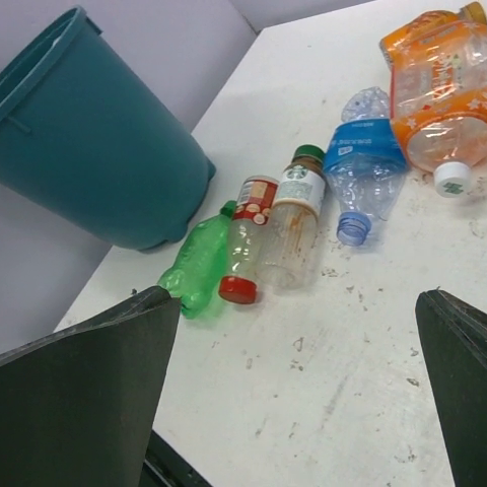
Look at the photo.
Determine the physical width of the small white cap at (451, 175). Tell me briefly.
Somewhere near 1.1 inches.

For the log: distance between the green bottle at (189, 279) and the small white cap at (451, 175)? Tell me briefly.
Roughly 11.6 inches.

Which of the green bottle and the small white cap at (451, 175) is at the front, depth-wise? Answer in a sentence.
Pretty sure it's the small white cap.

